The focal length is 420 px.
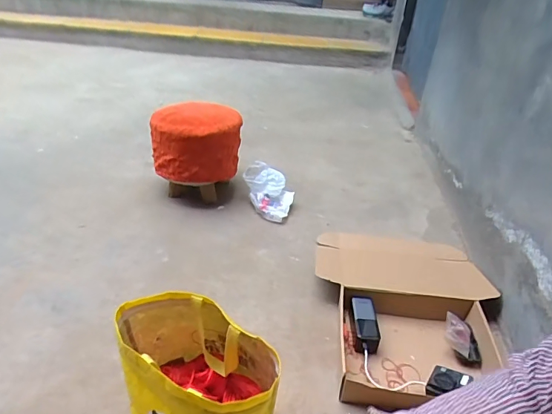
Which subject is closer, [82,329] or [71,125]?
[82,329]

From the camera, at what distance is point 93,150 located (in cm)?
169.3

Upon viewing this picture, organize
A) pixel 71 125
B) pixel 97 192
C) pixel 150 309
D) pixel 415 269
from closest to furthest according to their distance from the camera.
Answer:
pixel 150 309
pixel 415 269
pixel 97 192
pixel 71 125

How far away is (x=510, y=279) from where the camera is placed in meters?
0.984

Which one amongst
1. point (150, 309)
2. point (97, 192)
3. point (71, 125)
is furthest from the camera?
point (71, 125)

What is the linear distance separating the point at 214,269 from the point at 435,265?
0.622 metres

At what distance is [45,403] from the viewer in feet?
2.710

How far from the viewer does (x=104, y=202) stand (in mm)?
1403

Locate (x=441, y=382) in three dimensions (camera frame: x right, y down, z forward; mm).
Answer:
(330, 349, 839)

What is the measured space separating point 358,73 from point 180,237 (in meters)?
1.696

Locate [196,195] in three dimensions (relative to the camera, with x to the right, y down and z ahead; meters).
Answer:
(-0.276, -0.040, 1.470)

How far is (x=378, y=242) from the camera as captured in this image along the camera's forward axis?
4.065 feet

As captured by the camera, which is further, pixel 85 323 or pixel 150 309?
pixel 85 323

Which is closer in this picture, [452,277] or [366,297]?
[366,297]

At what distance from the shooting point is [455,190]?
1.317 m

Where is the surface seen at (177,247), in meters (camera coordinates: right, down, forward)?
(-0.282, 0.116, 1.211)

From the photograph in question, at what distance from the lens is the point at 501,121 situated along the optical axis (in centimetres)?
104.1

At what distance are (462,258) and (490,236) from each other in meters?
0.134

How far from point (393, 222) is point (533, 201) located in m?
0.542

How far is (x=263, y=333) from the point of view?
3.310ft

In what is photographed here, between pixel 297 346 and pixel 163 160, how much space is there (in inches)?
29.00

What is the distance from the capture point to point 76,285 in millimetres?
1102

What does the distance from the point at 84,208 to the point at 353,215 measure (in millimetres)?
894
